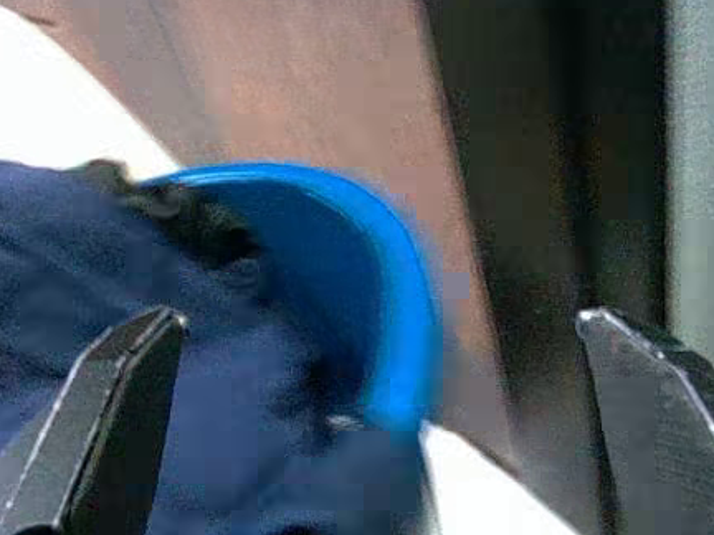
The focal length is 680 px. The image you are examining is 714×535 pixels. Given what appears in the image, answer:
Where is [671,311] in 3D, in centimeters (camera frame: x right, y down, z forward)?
(21.7, 3.0, 47.0)

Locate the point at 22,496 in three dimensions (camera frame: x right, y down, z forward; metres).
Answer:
(-0.035, 0.024, 0.069)

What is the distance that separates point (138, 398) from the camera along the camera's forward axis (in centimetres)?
8.8

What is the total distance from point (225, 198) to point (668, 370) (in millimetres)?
329

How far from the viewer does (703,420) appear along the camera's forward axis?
78mm

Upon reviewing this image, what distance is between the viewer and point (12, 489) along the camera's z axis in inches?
2.78

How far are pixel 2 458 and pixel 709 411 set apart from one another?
0.081m

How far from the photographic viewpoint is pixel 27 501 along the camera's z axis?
0.069m

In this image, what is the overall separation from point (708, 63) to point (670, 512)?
38.6cm

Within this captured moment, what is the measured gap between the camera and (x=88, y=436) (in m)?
0.076

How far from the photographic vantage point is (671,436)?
0.276 feet

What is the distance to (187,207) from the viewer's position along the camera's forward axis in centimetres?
36.1

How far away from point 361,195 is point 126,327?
0.259m

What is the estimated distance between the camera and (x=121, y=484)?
0.263ft

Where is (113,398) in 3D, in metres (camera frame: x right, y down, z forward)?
(-0.030, 0.016, 0.082)

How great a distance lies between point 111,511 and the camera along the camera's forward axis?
0.255ft

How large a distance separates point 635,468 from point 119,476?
0.221 feet
